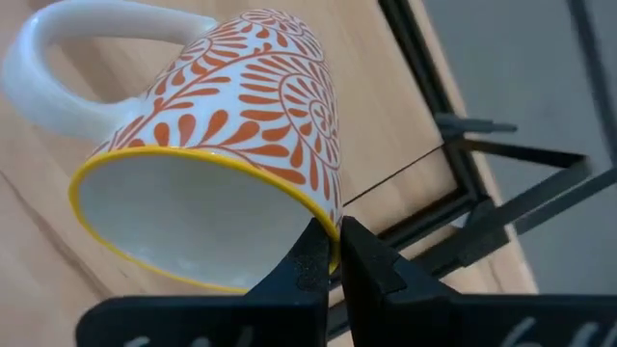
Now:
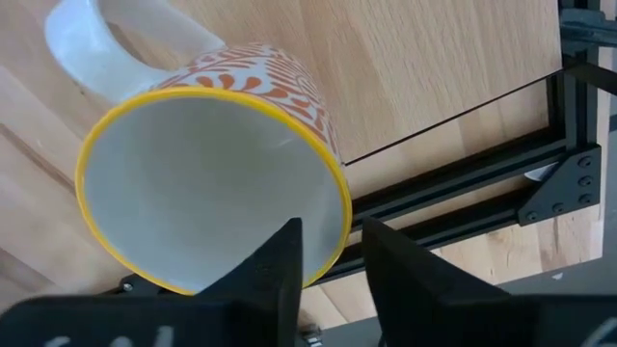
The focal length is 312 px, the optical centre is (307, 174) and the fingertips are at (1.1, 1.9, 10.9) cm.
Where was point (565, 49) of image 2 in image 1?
[445, 133]
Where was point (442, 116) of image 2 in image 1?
[381, 178]
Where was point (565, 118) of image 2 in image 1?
[463, 178]
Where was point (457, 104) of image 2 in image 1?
[389, 169]
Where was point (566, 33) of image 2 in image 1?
[442, 125]
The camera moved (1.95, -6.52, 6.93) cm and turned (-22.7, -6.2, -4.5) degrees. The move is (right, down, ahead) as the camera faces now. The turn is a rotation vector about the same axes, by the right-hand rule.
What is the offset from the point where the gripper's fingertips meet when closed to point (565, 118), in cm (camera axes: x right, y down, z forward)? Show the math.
In image 1: (463, 178)
Lens distortion: small
Corrected for the turn = (463, 178) rotated by (22.7, 6.2, 4.5) degrees = (526, 60)
Shift in y = 60 - 118 = -58 px
Pixels from centre = 60 - 174 = -114 px
Depth = (focal length × move down - pixels from centre × move ahead) / shift = (312 × (-6.52) - (-114) × 6.93) / (-58) = (-2034.24 - (-790.02)) / (-58) = -1244.22 / (-58) = 21.5 cm
Right of the camera ≈ 18.1 cm
Down from the camera ≈ -3.9 cm
From the fingertips = (right, down, depth) - fingertips = (18.1, -3.9, 21.5) - (1.1, 1.9, 10.9) = (17.0, -5.8, 10.6) cm
Would the fingertips close on that exact spot? no
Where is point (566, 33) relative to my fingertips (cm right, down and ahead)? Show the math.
In image 1: (442, 125)
Lens distortion: small
Corrected for the turn = (442, 125) rotated by (22.7, 6.2, 4.5) degrees = (520, -10)
Shift in x = 520 - 566 = -46 px
Pixels from centre = 520 - 307 = 213 px
Depth = (focal length × move right - pixels from centre × move ahead) / shift = (312 × 1.95 - 213 × 6.93) / (-46) = (608.4 - 1476.09) / (-46) = -867.69 / (-46) = 18.9 cm
Right of the camera ≈ 15.9 cm
Down from the camera ≈ -8.7 cm
From the fingertips = (right, down, depth) - fingertips = (15.9, -8.7, 18.9) - (1.1, 1.9, 10.9) = (14.8, -10.6, 8.0) cm
Would the fingertips close on that exact spot? no
